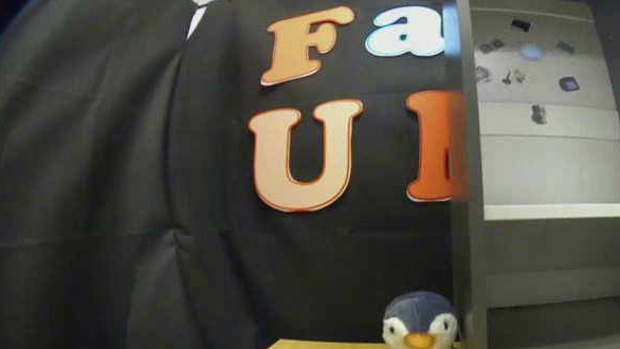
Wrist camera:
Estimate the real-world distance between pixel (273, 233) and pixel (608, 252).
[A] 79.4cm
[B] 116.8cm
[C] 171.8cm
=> A
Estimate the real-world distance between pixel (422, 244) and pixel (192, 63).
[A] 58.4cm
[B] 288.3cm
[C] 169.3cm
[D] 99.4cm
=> D
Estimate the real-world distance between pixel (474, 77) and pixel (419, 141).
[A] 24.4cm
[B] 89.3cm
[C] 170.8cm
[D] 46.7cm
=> D
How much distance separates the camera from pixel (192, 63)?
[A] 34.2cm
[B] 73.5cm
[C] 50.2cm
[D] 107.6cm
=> D
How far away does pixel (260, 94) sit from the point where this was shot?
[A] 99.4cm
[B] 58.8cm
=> A
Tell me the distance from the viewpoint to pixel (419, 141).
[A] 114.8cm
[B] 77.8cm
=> B
